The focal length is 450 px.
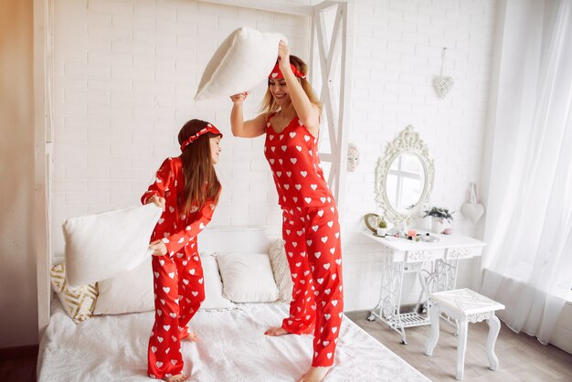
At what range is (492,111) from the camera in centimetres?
431

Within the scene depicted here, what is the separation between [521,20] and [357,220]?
244 cm

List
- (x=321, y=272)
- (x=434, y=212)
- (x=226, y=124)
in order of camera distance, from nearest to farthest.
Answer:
(x=321, y=272), (x=226, y=124), (x=434, y=212)

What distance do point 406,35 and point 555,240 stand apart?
2.13m

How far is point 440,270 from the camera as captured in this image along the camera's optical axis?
13.7ft

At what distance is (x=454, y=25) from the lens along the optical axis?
4.10 m

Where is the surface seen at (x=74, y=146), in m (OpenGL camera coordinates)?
(-1.46, 0.31, -3.08)

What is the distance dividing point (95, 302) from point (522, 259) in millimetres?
3620

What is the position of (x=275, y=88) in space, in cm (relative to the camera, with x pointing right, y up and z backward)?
(-6, 54, -234)

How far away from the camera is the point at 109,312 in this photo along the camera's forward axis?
280 centimetres

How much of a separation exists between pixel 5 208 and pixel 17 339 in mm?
910

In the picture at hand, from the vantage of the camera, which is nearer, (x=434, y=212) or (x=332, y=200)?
(x=332, y=200)

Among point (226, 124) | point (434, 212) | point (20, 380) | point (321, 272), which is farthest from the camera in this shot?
point (434, 212)

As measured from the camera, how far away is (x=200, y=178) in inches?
90.0

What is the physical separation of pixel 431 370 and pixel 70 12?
137 inches

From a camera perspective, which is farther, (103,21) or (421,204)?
(421,204)

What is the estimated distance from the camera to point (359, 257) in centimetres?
397

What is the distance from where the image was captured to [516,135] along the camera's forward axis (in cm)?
421

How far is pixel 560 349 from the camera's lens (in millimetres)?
3613

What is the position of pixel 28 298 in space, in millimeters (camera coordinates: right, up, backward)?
(-1776, -741, -3086)

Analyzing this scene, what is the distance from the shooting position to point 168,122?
3.27 m

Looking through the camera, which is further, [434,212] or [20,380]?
[434,212]

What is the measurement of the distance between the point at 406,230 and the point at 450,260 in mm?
649
